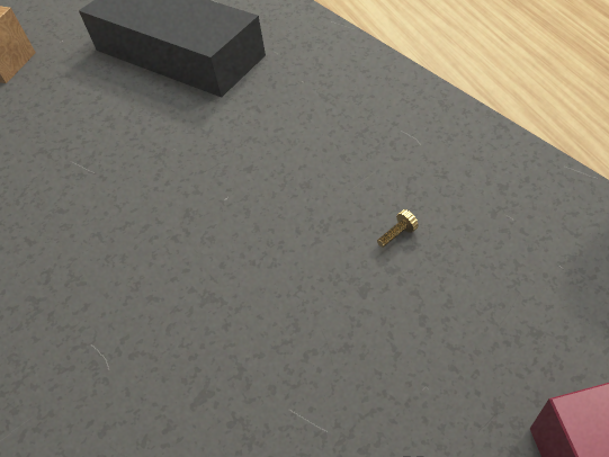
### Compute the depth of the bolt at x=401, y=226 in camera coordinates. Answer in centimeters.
28.3

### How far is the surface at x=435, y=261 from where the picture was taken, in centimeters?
27.8

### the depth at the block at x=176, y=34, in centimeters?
36.1

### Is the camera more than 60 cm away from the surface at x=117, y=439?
No.

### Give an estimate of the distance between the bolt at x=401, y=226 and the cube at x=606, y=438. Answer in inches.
5.2

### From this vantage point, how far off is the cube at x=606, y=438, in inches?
7.4

